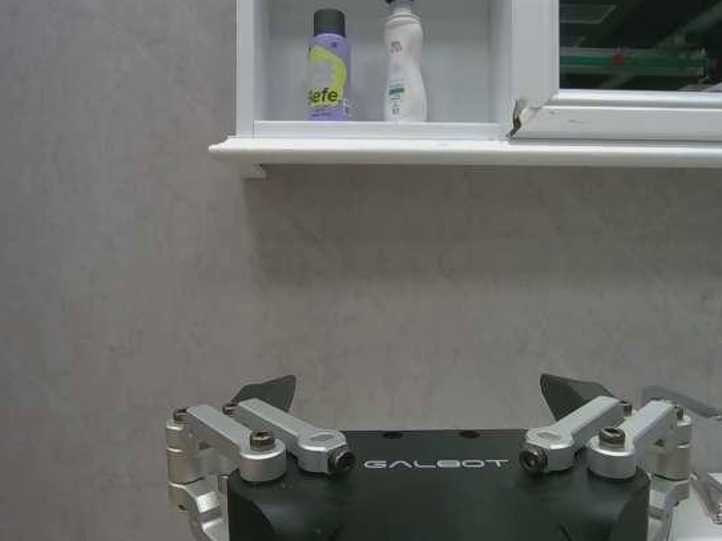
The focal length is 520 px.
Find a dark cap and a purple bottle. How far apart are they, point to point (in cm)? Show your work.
Dark cap: at (329, 21), depth: about 53.8 cm
Purple bottle: at (329, 84), depth: about 53.4 cm
Difference across the image: about 6.7 cm
Depth difference = 53.8 - 53.4 = 0.4 cm
Distance = sqrt(difference across the image^2 + depth difference^2) = sqrt(6.7^2 + 0.4^2) = 6.7 cm
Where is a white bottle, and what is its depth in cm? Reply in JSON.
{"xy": [406, 104], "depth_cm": 54.8}
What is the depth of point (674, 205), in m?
0.64
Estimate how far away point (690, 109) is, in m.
0.52
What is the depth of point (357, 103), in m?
0.62
